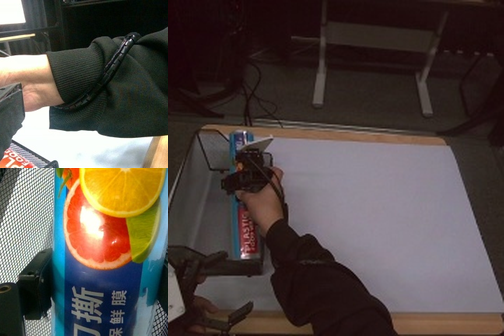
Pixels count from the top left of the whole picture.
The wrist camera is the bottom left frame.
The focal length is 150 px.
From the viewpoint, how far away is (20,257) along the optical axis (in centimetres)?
22.1

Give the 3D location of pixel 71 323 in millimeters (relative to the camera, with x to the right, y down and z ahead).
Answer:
(-6, 34, 71)

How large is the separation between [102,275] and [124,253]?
12 millimetres

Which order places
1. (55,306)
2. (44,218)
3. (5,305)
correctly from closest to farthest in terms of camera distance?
(5,305) → (55,306) → (44,218)

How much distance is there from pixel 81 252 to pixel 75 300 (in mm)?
22

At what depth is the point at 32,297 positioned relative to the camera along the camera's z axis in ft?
0.227

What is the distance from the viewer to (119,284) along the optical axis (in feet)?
0.206

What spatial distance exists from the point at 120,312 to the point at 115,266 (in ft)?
0.072

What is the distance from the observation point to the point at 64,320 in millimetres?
73

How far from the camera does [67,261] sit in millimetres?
65

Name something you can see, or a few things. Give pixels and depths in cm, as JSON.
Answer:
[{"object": "box", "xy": [106, 255], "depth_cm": 6.0}]

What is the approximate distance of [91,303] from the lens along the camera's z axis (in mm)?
65

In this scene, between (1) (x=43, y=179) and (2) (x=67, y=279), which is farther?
(1) (x=43, y=179)

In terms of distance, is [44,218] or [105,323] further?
[44,218]

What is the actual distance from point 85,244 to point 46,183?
0.632 feet

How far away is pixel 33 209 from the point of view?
0.724 ft

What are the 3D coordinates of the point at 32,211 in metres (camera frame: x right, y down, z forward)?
(-0.074, -0.058, 0.221)

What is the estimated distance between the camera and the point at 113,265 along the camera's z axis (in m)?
0.061
